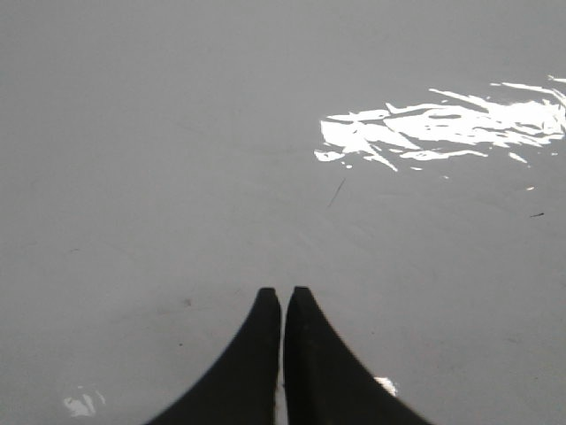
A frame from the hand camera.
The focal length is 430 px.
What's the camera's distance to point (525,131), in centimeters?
It's about 21.3 centimeters away.
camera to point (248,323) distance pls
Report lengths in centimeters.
Maybe 9.2 centimeters.
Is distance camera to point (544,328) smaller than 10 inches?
Yes.
